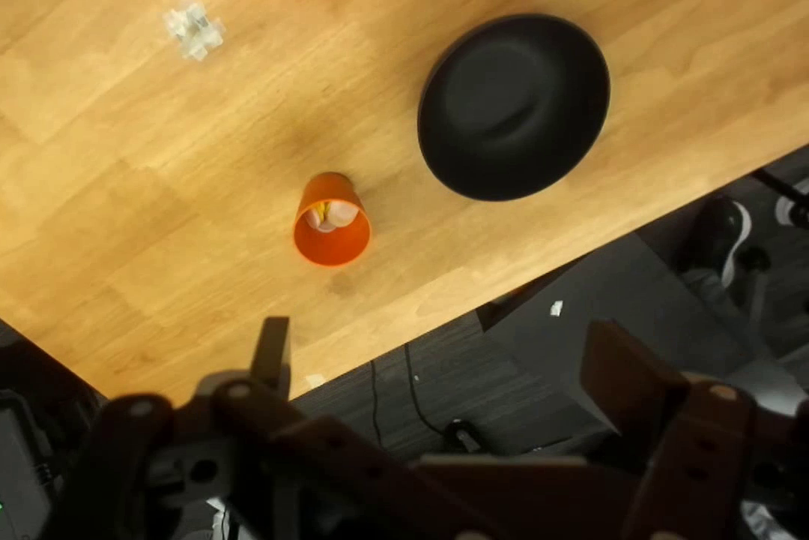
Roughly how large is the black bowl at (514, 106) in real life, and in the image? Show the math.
Actual span ≈ 16.2 cm
Edge pixels: (475, 30), (551, 183)
Span in pixels = √((551 - 475)² + (183 - 30)²) = 171 px
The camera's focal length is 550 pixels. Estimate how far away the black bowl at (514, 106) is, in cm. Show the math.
Distance from the camera = focal length × actual span / span in pixels = 550 × 16.2 / 171 = 52.1 cm
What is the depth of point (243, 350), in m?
0.726
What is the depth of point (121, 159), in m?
0.570
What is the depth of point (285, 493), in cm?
9.6
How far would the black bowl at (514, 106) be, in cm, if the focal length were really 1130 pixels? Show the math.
Distance from the camera = focal length × actual span / span in pixels = 1130 × 16.2 / 171 = 107.1 cm
